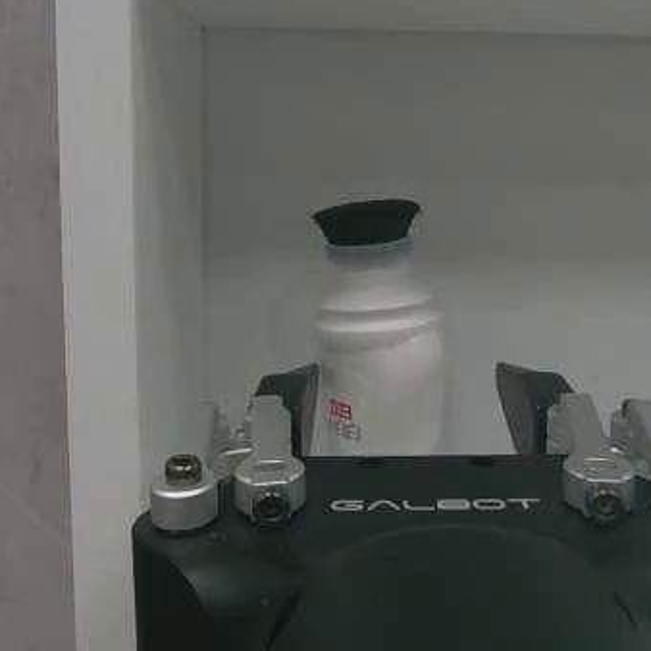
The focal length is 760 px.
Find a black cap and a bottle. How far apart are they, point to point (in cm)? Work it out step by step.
Black cap: at (361, 224), depth ≈ 20.7 cm
Bottle: at (378, 320), depth ≈ 20.6 cm
Gap across the image ≈ 2.7 cm
Depth gap = 20.7 - 20.6 = 0.1 cm
Distance = √(gap across the image² + depth gap²) = √(2.7² + 0.1²) = 2.7 cm
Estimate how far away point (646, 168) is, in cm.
27.4
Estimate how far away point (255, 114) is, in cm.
26.5
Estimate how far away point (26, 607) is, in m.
0.288
